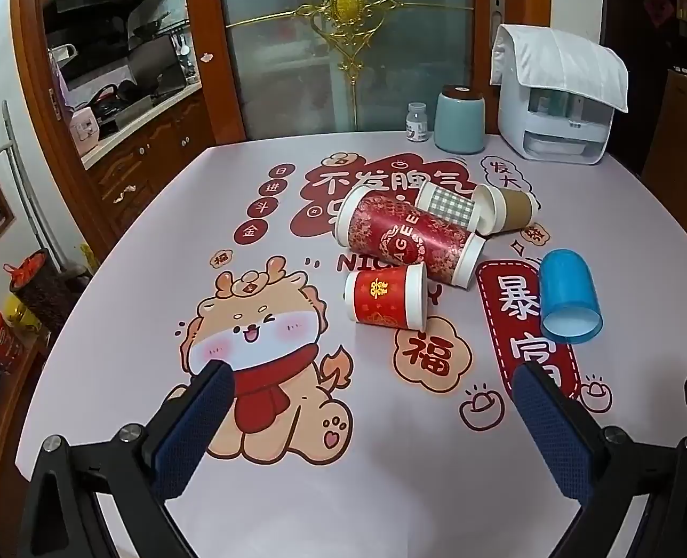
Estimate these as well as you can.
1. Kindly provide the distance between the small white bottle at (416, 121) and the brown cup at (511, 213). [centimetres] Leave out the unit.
37.7
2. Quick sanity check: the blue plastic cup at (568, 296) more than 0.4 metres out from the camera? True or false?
false
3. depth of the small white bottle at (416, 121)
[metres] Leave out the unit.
0.661
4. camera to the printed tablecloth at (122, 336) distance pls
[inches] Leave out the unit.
14.9
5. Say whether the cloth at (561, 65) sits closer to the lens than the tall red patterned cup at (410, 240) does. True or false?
false
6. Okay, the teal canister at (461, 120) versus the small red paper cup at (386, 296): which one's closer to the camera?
small red paper cup
